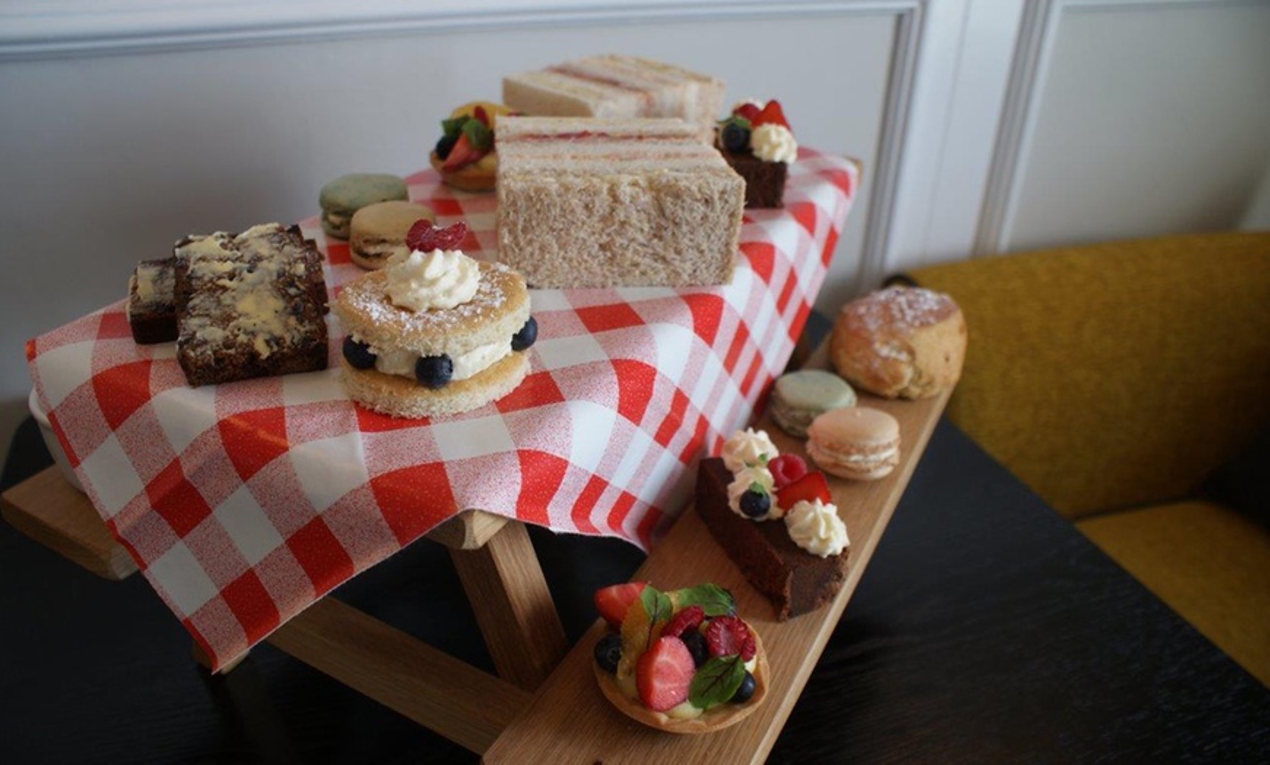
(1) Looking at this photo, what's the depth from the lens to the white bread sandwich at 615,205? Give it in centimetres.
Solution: 54.1 centimetres
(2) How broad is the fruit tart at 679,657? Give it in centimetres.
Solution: 7.5 centimetres
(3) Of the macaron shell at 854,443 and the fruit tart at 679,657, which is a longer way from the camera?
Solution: The macaron shell
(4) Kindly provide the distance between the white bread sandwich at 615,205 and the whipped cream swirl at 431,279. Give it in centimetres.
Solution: 10.5 centimetres
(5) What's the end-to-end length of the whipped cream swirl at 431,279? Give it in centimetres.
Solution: 3.6 centimetres
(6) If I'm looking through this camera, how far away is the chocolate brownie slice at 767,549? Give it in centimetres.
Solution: 54.3 centimetres
